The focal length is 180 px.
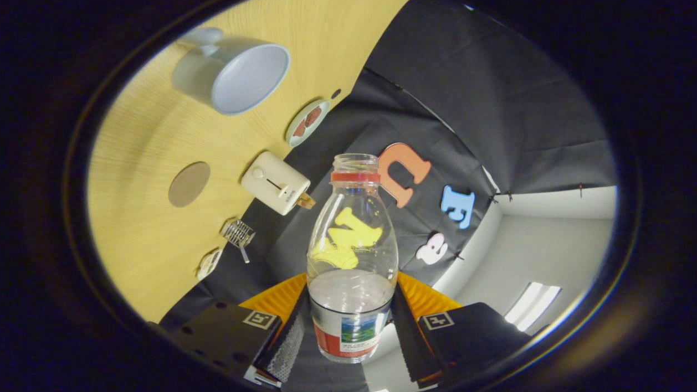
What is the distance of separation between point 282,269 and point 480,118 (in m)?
1.431

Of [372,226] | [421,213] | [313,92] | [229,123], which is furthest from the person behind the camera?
[421,213]

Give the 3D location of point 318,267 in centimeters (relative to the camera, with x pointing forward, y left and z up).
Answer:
(10.2, 1.9, -5.0)

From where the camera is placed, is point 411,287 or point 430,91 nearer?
point 411,287

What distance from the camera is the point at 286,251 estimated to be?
831mm

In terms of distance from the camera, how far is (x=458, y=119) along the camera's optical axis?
82.9 cm

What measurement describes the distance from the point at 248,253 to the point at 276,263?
15.9cm

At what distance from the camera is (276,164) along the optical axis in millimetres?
454

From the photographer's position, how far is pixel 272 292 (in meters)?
0.096

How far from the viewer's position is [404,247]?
40.15 inches

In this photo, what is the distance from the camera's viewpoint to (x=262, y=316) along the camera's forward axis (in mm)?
62

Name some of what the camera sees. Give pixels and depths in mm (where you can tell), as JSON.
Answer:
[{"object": "handle", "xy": [206, 36]}, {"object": "light wooden table", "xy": [147, 228]}, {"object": "printed label", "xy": [354, 333], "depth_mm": 90}, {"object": "small cream toy toaster", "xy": [275, 183], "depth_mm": 446}, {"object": "round brown coaster", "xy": [188, 184]}, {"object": "small wire basket", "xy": [239, 234]}]

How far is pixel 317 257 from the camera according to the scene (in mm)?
104

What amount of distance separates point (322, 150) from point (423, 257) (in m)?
0.974

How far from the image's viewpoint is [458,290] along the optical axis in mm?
1405

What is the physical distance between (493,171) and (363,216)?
1416 mm

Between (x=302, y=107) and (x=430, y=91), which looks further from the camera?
(x=430, y=91)

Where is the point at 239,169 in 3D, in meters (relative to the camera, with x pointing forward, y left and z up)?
(0.397, 0.276, 0.080)
